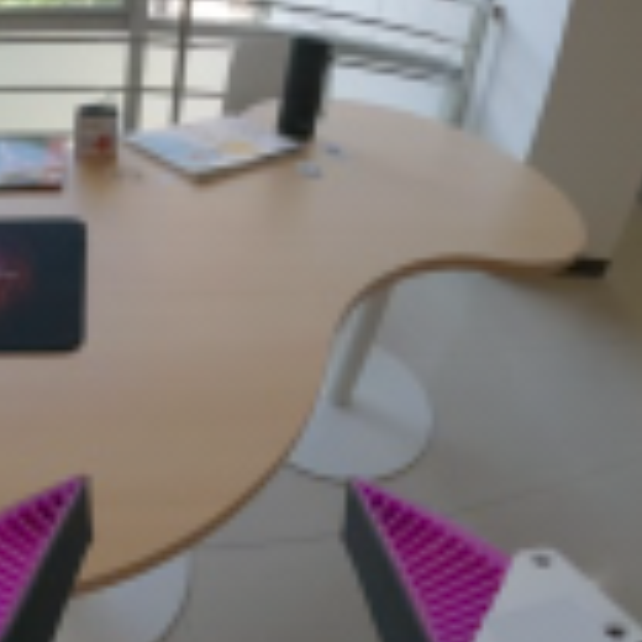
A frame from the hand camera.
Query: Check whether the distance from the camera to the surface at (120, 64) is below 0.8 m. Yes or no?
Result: no
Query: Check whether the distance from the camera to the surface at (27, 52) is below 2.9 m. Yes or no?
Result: yes
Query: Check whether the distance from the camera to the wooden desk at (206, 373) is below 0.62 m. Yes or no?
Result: yes
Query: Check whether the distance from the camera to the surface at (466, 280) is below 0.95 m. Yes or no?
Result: no
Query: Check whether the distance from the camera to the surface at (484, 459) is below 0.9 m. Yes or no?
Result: no
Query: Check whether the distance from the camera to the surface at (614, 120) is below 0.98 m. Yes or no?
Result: no
